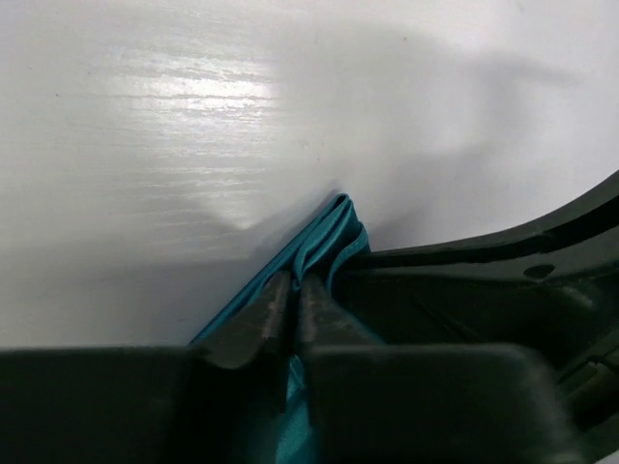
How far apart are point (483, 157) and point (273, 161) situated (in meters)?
0.146

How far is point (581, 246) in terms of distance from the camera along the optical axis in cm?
11.5

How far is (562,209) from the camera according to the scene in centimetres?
14.6

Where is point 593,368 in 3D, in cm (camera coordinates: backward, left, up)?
(-11.2, -8.4, -3.9)

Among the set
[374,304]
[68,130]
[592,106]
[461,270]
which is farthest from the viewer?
[592,106]

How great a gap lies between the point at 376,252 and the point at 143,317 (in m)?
0.100

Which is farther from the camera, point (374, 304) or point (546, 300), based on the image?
point (374, 304)

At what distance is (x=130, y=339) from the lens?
0.131 meters

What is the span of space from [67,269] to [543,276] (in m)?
0.143

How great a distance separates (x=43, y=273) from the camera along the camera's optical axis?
0.109m

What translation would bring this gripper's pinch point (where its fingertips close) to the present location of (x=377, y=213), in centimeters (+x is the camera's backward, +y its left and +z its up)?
(-3.7, -3.8, 2.8)

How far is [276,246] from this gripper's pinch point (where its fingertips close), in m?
0.017

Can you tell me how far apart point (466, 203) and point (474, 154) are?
3.0cm

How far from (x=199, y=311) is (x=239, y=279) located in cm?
1.9

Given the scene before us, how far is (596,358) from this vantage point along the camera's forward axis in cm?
11.0

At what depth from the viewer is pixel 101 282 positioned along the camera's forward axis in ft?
0.391

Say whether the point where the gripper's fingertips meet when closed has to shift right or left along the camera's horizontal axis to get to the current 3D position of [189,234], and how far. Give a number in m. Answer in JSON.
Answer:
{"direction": "left", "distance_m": 0.037}

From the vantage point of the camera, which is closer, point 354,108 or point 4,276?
point 4,276

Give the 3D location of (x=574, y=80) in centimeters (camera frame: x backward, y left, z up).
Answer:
(-26.9, -18.8, 11.3)

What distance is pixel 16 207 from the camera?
101 mm

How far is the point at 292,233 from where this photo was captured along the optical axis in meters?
0.159

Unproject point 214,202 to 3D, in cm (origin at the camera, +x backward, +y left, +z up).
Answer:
(-13.4, 3.5, 1.2)

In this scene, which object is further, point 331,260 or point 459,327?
point 331,260

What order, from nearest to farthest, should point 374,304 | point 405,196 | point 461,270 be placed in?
point 461,270 < point 374,304 < point 405,196

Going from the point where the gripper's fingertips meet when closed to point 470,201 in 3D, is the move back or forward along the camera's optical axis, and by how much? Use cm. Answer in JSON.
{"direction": "forward", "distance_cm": 8.4}

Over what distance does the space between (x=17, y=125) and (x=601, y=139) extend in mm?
410

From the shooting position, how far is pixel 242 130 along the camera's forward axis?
133 mm
